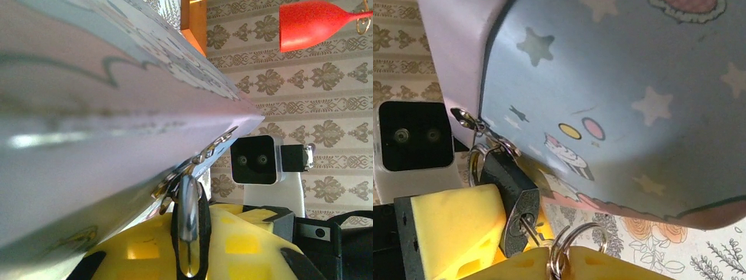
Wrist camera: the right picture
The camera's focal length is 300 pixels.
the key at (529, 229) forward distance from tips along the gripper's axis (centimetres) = 2.1
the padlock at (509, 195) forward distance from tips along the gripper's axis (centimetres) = 2.0
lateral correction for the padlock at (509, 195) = left
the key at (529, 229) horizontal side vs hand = left
